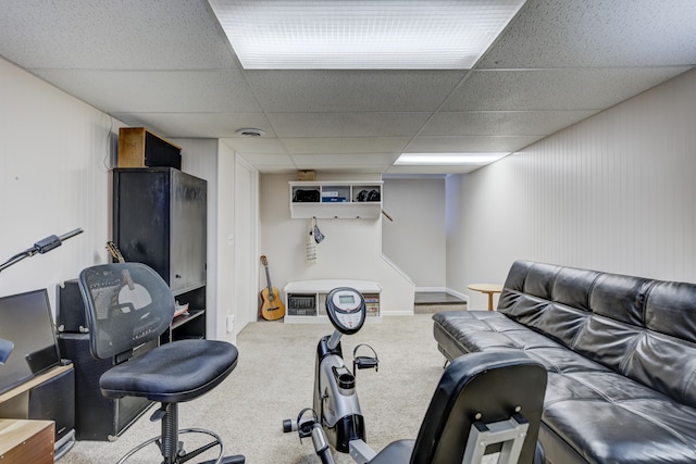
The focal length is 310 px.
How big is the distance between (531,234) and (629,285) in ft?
4.64

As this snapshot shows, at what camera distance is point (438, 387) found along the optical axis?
551mm

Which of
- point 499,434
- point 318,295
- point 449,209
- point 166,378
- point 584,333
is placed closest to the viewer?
point 499,434

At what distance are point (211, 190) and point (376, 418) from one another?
2465mm

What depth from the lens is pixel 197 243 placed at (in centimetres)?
279

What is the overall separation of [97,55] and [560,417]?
2.80 metres

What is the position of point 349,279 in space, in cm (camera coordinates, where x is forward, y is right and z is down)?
(476, 3, 74)

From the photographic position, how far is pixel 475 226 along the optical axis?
4.57m

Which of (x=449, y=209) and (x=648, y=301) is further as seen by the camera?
(x=449, y=209)

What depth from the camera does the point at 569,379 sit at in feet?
5.33

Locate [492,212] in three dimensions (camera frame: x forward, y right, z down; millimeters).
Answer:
(4082, 1902, -258)

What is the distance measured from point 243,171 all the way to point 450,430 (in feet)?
12.9

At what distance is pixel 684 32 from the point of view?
141cm

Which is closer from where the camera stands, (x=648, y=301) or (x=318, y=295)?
(x=648, y=301)

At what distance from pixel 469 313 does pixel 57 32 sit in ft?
10.9

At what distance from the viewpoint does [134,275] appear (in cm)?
147

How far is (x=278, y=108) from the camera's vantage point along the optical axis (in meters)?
2.27

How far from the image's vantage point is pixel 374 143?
3201 mm

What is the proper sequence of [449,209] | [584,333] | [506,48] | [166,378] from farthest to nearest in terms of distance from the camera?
[449,209] > [584,333] > [506,48] > [166,378]

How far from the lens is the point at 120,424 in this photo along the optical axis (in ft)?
6.14

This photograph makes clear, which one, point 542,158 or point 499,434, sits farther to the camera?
point 542,158

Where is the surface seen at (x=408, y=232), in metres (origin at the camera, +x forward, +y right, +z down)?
(6.00, 1.17, 0.00)

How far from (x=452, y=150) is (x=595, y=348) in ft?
7.50
